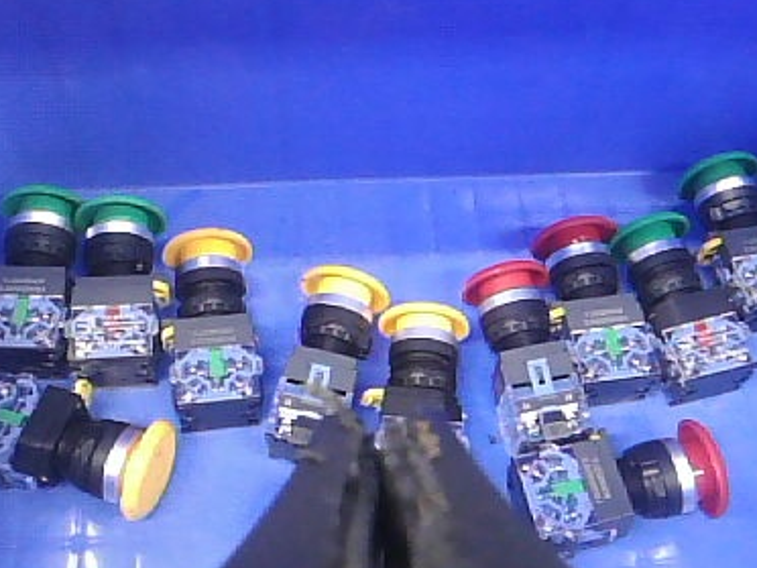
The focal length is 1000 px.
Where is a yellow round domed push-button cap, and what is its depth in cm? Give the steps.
Location: (151, 465)
Endpoints: (129, 520), (166, 421)
Size in pixels = √((166 − 129)² + (520 − 421)²) = 106 px
Physical size ≈ 3.8 cm
Distance = focal length × physical size ÷ size in pixels = 1000 × 3.8 ÷ 106 = 35.8 cm
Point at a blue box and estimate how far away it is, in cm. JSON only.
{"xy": [385, 92], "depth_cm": 43.2}
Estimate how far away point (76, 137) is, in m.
0.43
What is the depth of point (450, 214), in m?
0.47
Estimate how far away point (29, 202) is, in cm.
42.5
